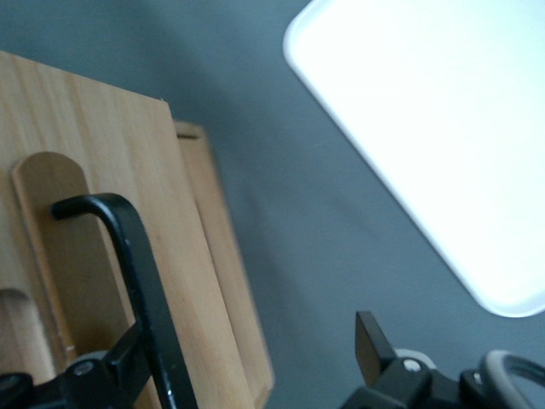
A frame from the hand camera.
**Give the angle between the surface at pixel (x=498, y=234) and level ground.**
1 degree.

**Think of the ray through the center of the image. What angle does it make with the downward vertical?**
20 degrees.

